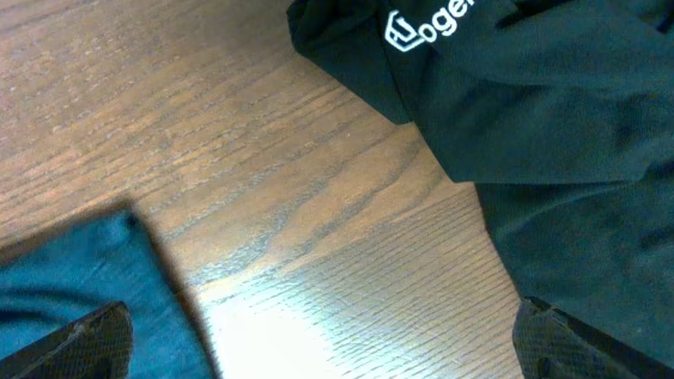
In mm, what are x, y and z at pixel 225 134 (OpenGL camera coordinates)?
(-67, 33, -229)

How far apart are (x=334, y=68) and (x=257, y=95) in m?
0.05

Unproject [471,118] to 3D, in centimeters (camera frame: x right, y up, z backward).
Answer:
(7.2, 3.8, -21.2)

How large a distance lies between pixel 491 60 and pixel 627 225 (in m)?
0.14

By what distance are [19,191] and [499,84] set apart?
0.908 feet

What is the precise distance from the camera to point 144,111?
22.3cm

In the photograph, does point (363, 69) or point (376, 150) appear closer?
point (363, 69)

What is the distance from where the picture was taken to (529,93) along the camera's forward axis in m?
0.21

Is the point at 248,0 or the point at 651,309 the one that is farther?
the point at 651,309

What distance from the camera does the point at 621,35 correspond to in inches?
7.83

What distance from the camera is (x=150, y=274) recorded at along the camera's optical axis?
22.7 centimetres

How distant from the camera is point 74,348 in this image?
7.4 centimetres

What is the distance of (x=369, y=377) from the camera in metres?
0.25

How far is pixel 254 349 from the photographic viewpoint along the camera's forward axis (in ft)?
0.78

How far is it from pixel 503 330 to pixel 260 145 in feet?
0.64

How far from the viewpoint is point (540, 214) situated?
0.781ft

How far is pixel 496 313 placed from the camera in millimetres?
256

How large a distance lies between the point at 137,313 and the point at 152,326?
0.01 m

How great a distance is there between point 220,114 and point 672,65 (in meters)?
0.24

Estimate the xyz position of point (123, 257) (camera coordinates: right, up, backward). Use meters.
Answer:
(-0.127, -0.041, -0.225)
